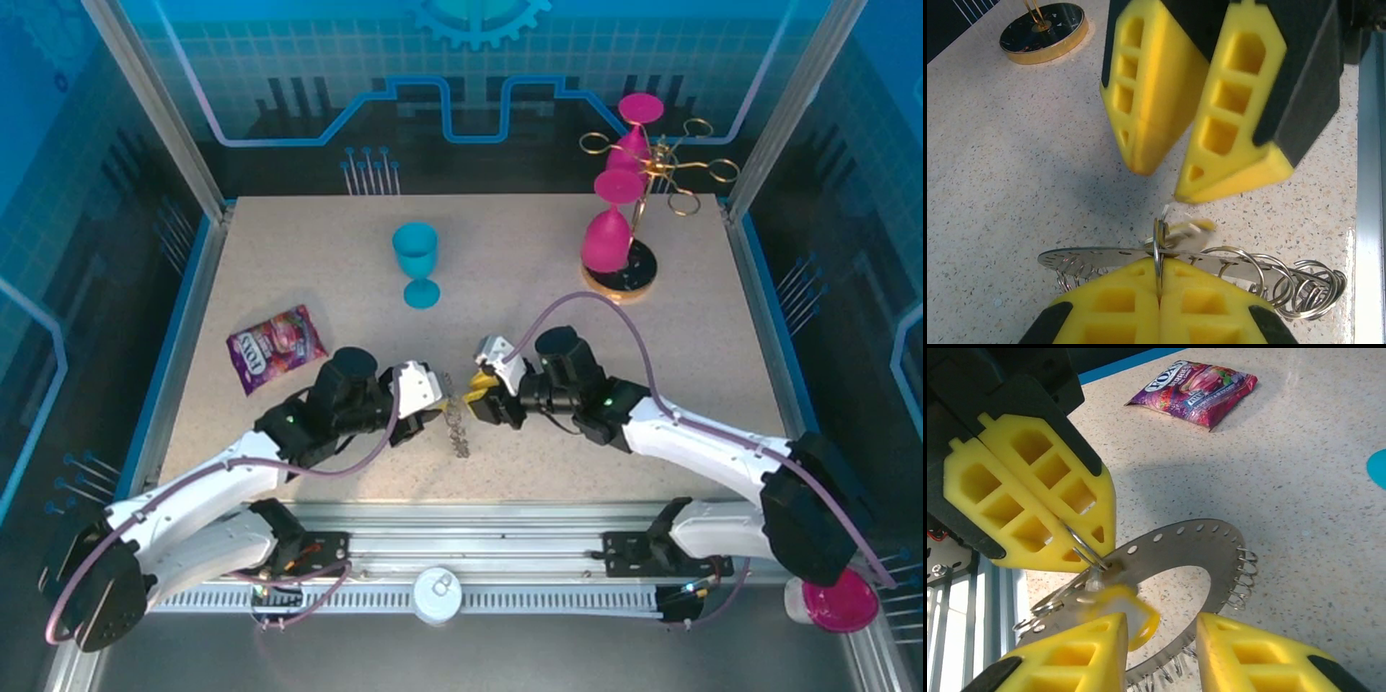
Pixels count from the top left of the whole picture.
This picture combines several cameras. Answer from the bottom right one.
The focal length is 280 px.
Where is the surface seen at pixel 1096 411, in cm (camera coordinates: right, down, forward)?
(-10.3, -18.8, 47.2)

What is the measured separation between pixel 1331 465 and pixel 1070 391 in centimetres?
30.4

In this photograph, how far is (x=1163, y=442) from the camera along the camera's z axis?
1.292 feet

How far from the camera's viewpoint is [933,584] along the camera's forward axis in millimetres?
308

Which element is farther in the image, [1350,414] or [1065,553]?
[1350,414]

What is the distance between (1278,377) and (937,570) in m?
0.536

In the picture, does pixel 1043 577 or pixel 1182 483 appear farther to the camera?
pixel 1182 483

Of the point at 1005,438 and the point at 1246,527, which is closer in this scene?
the point at 1005,438

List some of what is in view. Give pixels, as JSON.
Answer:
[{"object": "keys", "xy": [1119, 608]}, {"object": "single keyring", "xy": [1203, 544]}]

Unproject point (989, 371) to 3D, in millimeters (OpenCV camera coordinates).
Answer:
(-53, -47, 87)

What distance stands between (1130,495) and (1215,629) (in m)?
0.280

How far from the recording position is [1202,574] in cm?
26.8

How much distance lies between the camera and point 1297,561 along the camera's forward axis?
260 millimetres

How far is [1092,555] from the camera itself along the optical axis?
101 millimetres

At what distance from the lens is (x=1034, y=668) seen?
60 millimetres

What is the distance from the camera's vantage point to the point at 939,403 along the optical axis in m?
0.086

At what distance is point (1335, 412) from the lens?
373 millimetres
